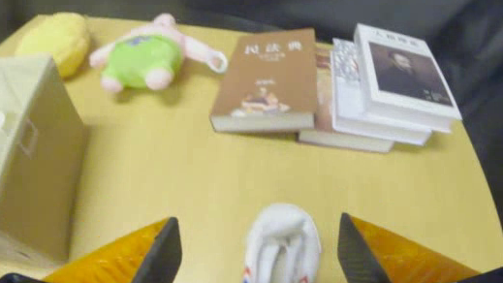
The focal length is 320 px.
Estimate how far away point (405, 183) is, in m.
0.456
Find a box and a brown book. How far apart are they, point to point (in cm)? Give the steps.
Box: at (15, 229), depth: about 21.1 cm
Brown book: at (266, 98), depth: about 49.6 cm
Difference in the image plane: about 28.2 cm
Depth difference = 49.6 - 21.1 = 28.5 cm
Straight-line distance = sqrt(difference in the image plane^2 + depth difference^2) = sqrt(28.2^2 + 28.5^2) = 40.1 cm
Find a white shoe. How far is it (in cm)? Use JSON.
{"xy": [282, 238], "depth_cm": 32.5}
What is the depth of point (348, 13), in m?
0.823
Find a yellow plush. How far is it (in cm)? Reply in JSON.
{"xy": [58, 38], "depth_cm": 52.7}
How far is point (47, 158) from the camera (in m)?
0.314
